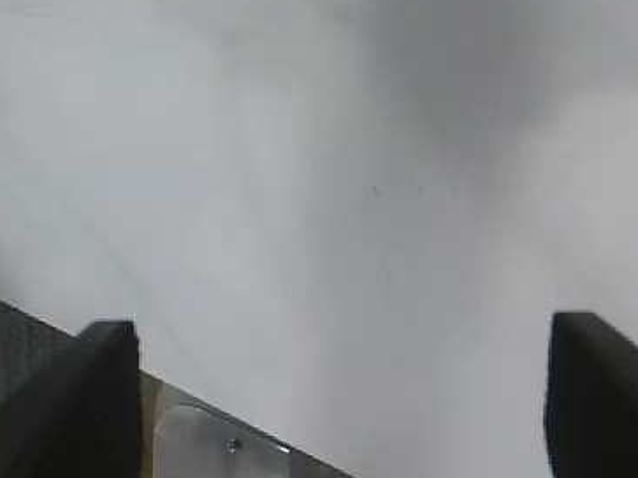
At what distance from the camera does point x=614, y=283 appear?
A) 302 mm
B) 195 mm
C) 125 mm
A

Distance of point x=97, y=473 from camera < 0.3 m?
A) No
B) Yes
B

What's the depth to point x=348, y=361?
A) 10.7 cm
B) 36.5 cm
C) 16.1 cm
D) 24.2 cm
B

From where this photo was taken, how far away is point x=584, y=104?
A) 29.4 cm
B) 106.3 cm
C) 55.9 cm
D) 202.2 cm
A

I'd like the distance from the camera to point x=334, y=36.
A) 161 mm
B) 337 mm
B

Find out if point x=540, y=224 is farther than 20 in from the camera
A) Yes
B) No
B

